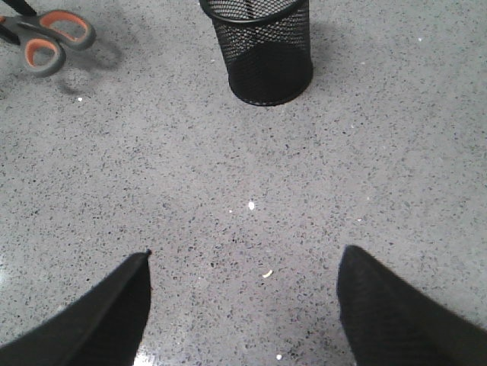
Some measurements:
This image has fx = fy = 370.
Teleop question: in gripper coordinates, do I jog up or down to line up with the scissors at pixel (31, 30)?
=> up
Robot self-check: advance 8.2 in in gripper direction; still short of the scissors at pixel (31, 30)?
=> Yes
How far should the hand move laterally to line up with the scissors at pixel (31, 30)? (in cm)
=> 21.3 left
